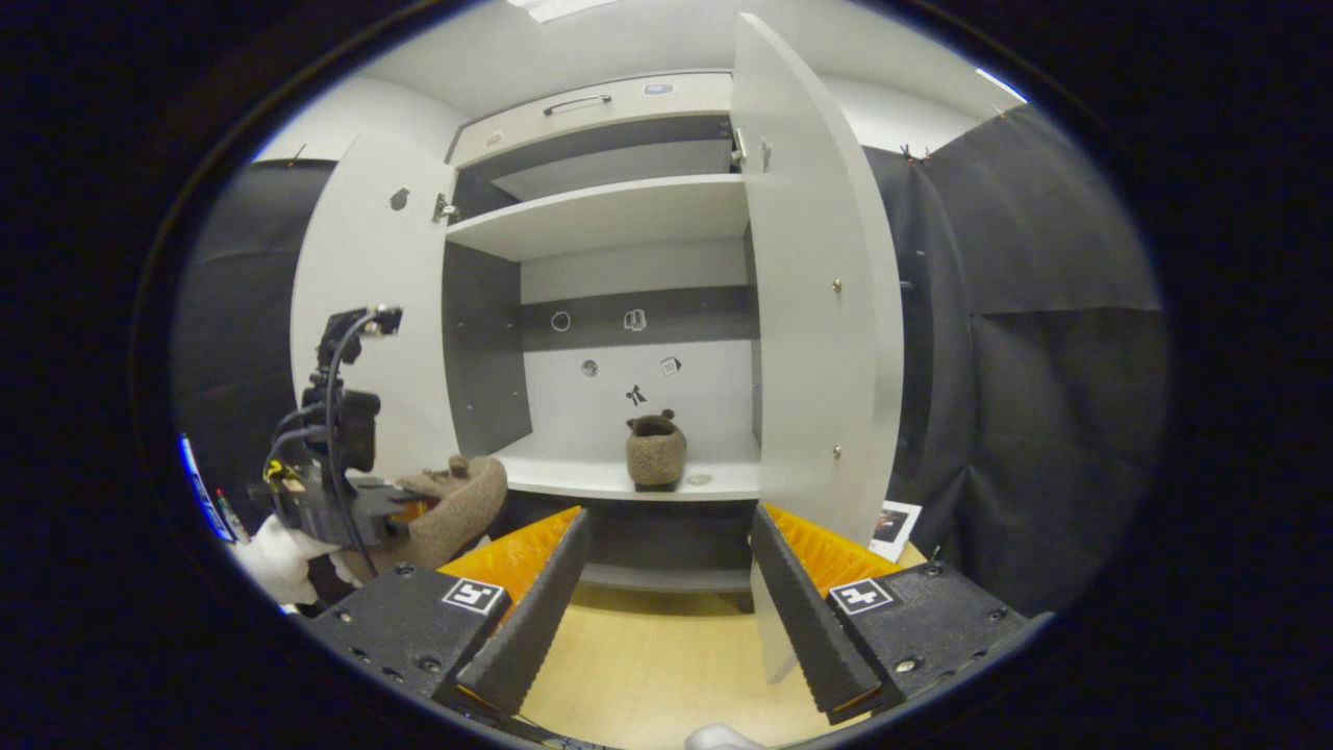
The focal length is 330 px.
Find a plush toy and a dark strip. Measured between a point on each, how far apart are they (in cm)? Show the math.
Plush toy: pixel (654, 446), depth ≈ 40.7 cm
Dark strip: pixel (705, 314), depth ≈ 64.3 cm
Gap across the image ≈ 26.0 cm
Depth gap = 64.3 − 40.7 = 23.6 cm
Straight-line distance = √(gap across the image² + depth gap²) = √(26.0² + 23.6²) = 35.1 cm
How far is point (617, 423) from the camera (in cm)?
69.9
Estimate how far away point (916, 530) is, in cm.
85.6
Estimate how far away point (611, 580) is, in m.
0.43
